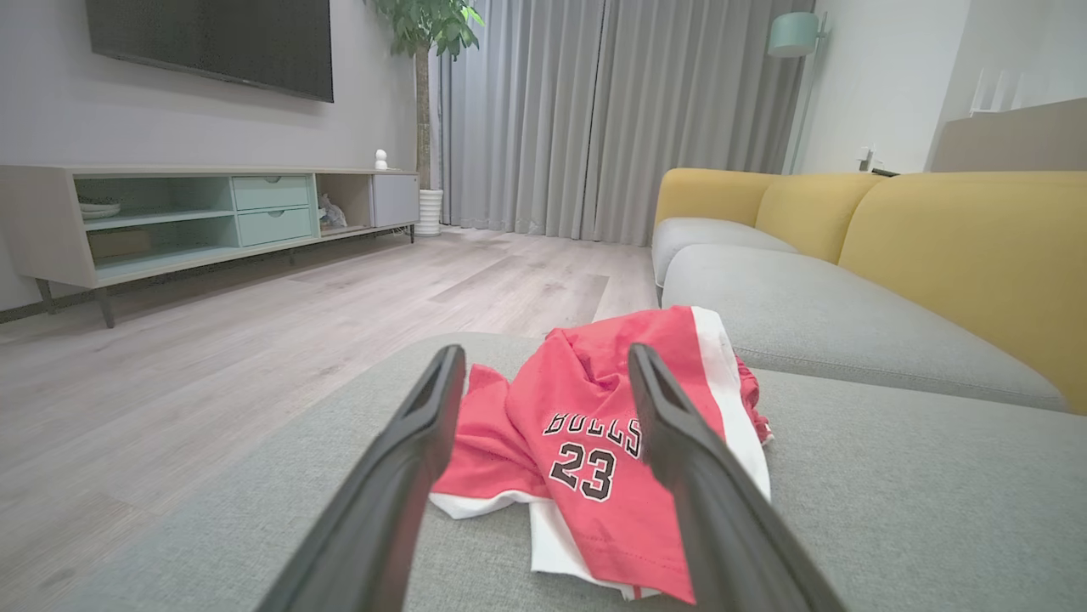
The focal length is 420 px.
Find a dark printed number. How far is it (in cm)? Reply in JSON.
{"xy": [601, 457], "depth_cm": 24.5}
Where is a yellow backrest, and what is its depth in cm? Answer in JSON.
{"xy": [968, 239], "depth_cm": 91.0}
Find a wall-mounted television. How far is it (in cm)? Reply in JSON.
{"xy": [255, 43], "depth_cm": 185.4}
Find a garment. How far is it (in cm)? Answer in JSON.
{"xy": [549, 432], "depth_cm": 25.6}
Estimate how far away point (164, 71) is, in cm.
158.1
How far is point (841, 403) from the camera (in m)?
0.396
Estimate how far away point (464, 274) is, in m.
2.289
